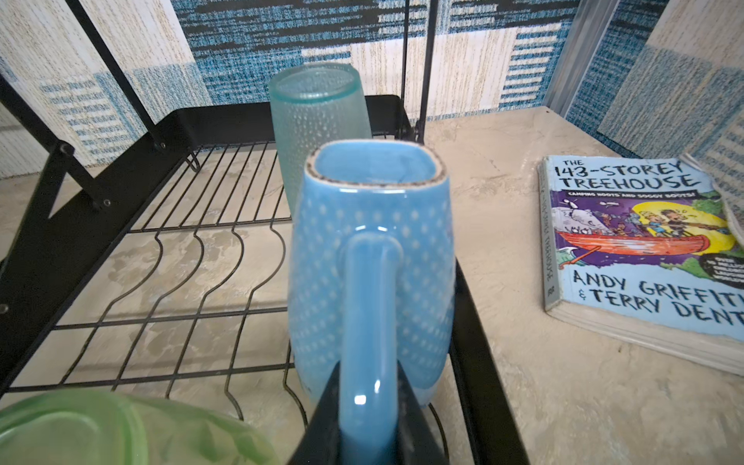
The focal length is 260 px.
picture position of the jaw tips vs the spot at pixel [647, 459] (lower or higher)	Higher.
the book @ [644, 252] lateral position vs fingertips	22.0 centimeters right.
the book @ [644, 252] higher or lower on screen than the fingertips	Higher.
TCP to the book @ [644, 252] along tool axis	11.8 centimeters.
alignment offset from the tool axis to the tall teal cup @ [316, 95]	3.1 centimeters left, 8.5 centimeters up.
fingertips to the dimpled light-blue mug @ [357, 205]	0.4 centimeters left, 5.6 centimeters up, 1.9 centimeters forward.
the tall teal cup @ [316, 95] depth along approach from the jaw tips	10.4 centimeters.
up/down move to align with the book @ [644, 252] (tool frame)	2.0 centimeters down.
